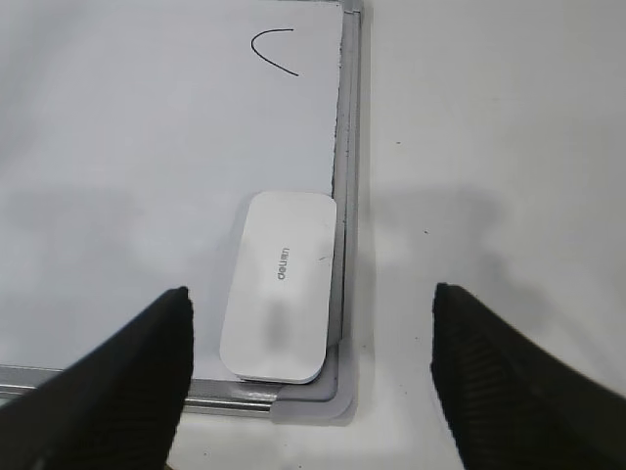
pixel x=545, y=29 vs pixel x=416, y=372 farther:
pixel x=545, y=29
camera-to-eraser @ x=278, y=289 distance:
282 mm
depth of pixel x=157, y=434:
93 mm
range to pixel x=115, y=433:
76 mm
